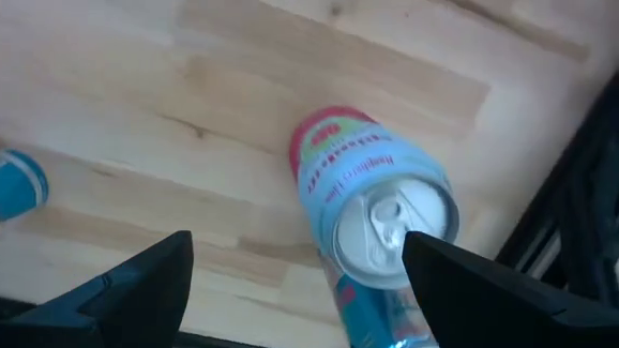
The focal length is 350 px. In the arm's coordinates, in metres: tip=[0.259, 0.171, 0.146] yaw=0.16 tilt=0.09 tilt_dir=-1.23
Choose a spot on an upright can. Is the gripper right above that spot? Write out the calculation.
Upright can: pixel (378, 209)
Going straight down, the gripper lands at: (286, 122)
Error right in the picture ≈ 0.033 m
Error up in the picture ≈ -0.004 m
Picture right, in the arm's axes = (cos(yaw), sin(yaw)) = (cos(0.16), sin(0.16)) = (0.987, 0.159)
Picture up, in the arm's axes = (-sin(yaw), cos(yaw)) = (-0.159, 0.987)
Move = error right × picture right + error up × picture up = 0.033 × (0.987, 0.159) + (-0.004) × (-0.159, 0.987) = (0.033, 0.001) m
New position = tip + move = (0.259, 0.171) + (0.033, 0.001) = (0.292, 0.172) m
Distance to move = √(0.033² + 0.001²) = 0.033 m
Lined up (within 0.02 m)? 0.033 ≥ 0.02, so no
